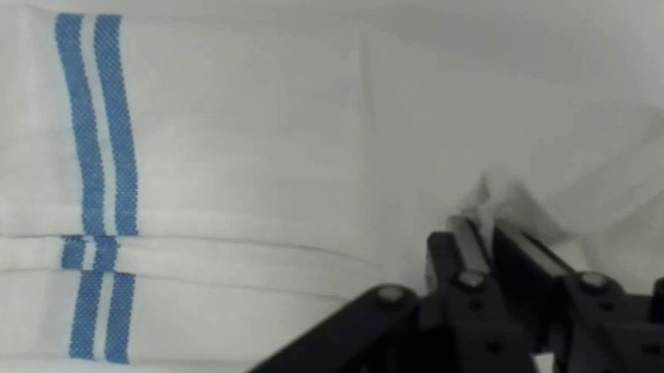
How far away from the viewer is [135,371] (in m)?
0.278

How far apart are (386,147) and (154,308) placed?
12.8 centimetres

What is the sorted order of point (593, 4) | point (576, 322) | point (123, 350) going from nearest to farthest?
point (576, 322) < point (593, 4) < point (123, 350)

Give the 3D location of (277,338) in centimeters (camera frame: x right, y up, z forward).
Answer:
(-2.5, -7.0, 26.0)

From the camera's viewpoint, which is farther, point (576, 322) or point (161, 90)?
point (161, 90)

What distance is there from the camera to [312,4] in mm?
243

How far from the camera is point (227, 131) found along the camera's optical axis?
0.244 meters

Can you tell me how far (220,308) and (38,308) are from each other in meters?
0.082

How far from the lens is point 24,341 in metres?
0.270

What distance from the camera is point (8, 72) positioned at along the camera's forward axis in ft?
0.791

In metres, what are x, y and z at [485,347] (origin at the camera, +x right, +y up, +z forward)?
(0.027, -0.028, 0.096)

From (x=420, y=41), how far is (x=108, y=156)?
14.2 cm

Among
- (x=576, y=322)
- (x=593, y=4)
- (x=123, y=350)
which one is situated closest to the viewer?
(x=576, y=322)

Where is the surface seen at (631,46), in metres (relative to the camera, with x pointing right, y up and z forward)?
(0.129, 0.060, 0.234)

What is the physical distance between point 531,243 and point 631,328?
0.161 ft

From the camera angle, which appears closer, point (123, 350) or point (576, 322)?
point (576, 322)

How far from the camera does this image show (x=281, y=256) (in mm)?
252

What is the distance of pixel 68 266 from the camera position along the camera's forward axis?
0.262 meters

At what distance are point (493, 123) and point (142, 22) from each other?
0.493ft

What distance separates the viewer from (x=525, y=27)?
236 mm

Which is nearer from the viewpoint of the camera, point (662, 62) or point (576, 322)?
point (576, 322)

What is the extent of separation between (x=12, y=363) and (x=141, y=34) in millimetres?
174

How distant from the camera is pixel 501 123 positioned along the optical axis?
23.8cm
